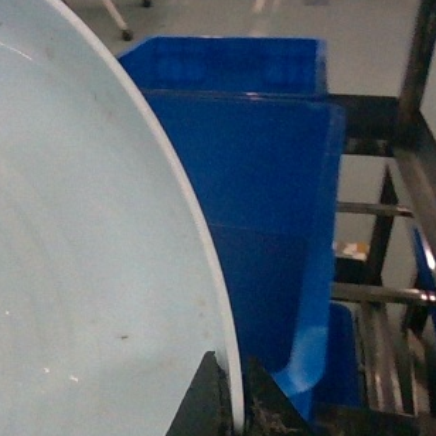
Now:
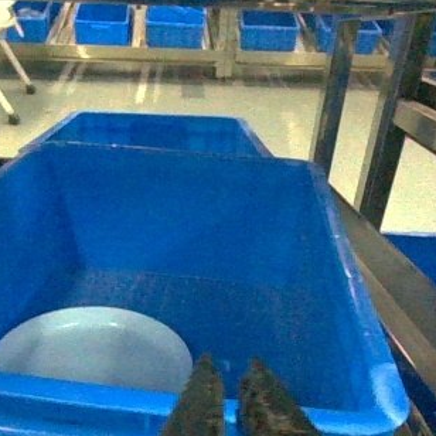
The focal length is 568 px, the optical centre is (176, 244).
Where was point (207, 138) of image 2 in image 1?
[287, 62]
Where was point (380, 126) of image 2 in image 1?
out of view
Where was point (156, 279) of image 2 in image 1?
hidden
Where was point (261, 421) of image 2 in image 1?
on the gripper
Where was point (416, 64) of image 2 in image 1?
out of view
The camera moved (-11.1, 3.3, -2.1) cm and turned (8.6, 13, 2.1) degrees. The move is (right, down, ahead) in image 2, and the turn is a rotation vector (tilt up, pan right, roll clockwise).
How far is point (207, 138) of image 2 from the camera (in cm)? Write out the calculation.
In image 1: (287, 62)
Lens distortion: small
With the camera's turn undone = (287, 62) rotated by (-8.6, -13, -2.1) degrees = (150, 153)
Shift in x = 150 - 207 = -57 px
Pixels from centre = 150 - 176 = -26 px
Depth = (focal length · move right - pixels from centre · move ahead) / shift = (568 · (-11.1) - (-26) · (-2.1)) / (-57) = (-6304.8 - 54.6) / (-57) = -6359.4 / (-57) = 111.6 cm
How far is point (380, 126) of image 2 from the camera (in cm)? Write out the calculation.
In image 1: out of view, so can't triangulate
Depth by eye ≈ 103.9 cm
